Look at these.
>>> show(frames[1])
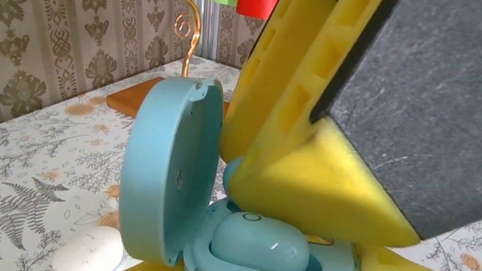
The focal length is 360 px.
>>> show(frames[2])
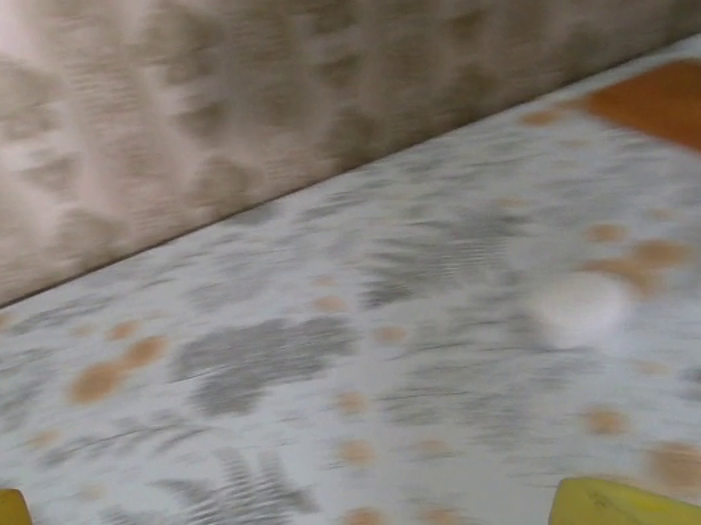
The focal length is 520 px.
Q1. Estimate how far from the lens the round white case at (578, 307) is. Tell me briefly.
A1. It's about 299 mm away.

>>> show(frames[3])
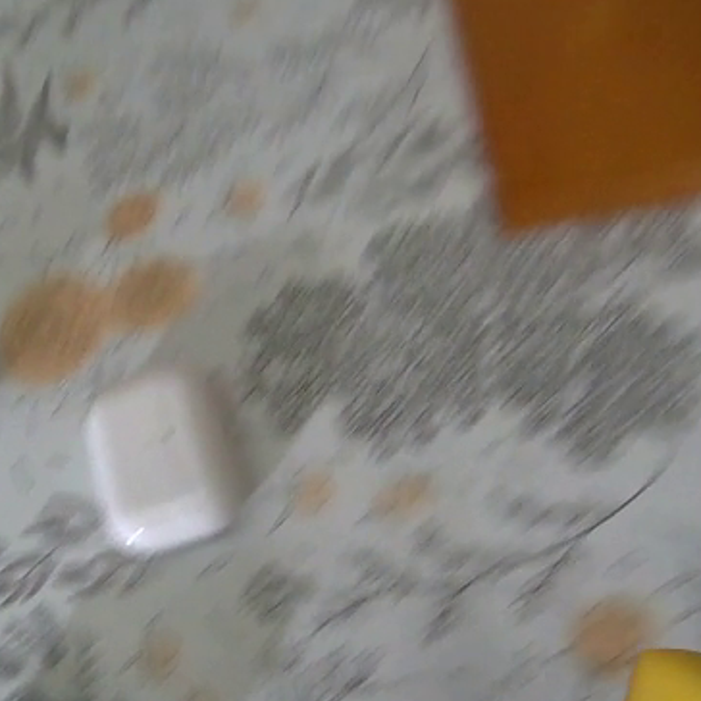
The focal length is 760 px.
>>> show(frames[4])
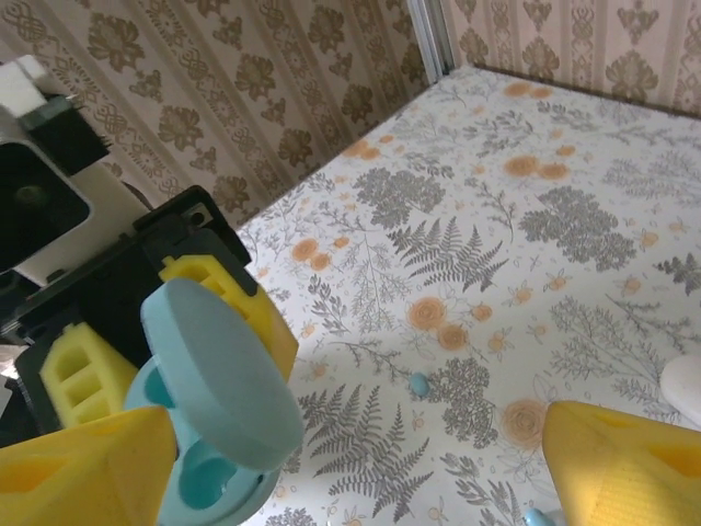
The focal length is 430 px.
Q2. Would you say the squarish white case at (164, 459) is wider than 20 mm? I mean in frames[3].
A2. yes

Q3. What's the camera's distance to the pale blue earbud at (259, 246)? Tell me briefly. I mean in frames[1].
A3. It's 71 mm away.

